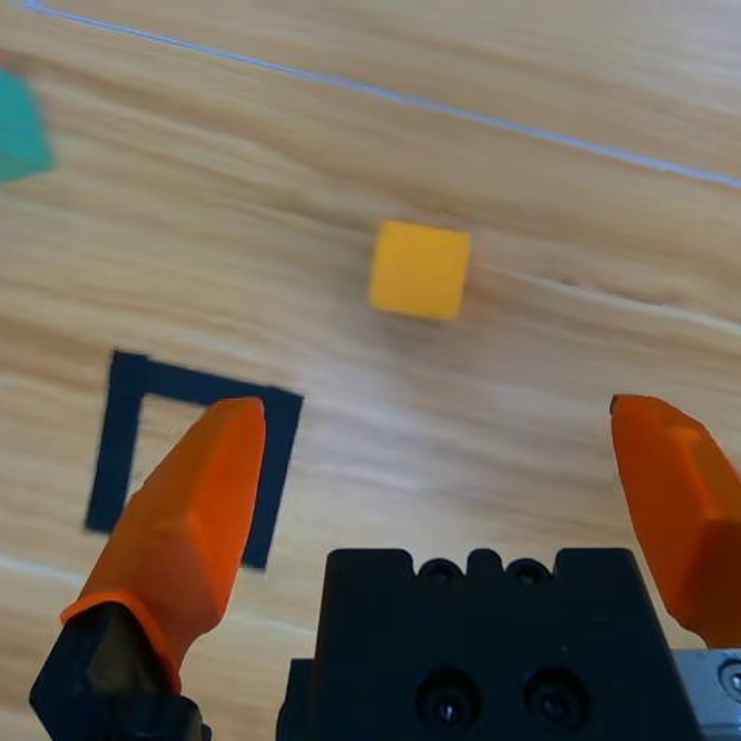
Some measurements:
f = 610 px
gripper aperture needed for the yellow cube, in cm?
4 centimeters
